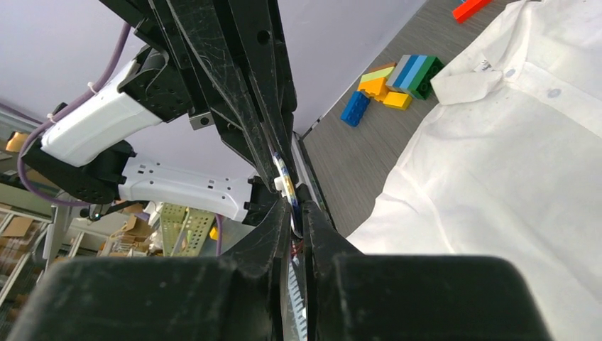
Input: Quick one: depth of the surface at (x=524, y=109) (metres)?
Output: 0.374 metres
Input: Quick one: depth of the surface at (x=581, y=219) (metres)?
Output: 0.291 metres
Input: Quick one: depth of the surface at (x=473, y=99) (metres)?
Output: 0.429 metres
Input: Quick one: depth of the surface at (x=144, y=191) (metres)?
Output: 0.457 metres
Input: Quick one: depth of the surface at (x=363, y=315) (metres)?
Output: 0.031 metres
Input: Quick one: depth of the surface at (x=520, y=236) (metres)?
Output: 0.318 metres
